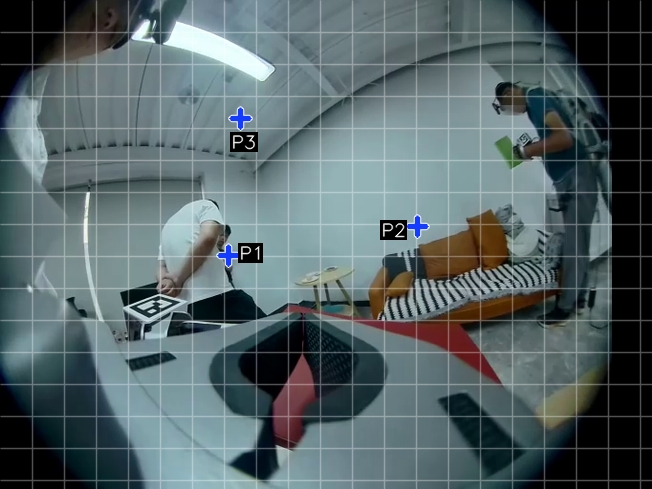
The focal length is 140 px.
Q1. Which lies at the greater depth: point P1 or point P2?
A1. Point P1

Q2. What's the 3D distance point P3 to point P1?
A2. 1.98 m

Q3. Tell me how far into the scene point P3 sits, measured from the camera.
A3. 1.54 m

